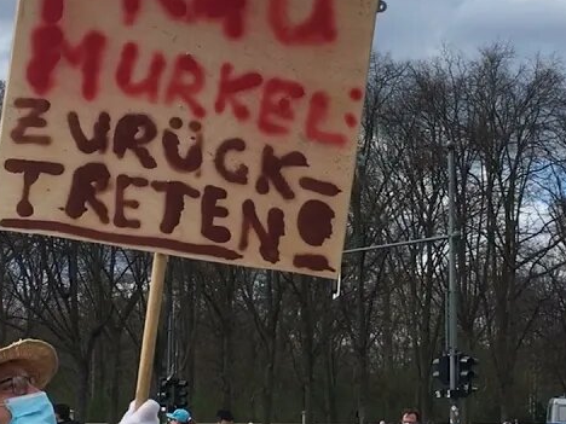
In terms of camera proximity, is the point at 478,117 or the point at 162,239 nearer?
the point at 162,239

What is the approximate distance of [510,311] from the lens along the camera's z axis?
59064 millimetres

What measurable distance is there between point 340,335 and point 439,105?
11092mm

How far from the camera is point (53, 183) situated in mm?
3673

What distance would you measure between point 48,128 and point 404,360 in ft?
201

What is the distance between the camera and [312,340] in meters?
57.3

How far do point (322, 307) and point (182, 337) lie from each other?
20.8ft

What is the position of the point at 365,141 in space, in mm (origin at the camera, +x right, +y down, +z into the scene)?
(3444, -2913, 56794)

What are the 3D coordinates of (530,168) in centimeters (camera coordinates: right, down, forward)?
(1056, -186, 5834)

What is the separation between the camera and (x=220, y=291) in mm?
58594

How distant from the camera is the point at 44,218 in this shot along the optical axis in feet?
12.0

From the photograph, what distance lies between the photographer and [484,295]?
59013 millimetres

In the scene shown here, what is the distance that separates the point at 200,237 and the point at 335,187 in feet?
1.40

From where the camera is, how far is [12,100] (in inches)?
144

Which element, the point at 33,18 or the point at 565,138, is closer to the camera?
the point at 33,18

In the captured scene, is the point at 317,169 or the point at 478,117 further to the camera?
the point at 478,117

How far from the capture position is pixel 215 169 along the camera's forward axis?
3.77 m

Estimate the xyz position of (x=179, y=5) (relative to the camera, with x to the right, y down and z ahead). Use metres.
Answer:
(-0.29, -0.59, 3.89)

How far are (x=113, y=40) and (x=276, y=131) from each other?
1.71 ft

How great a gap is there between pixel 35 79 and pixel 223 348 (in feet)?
182

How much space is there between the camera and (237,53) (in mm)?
3887
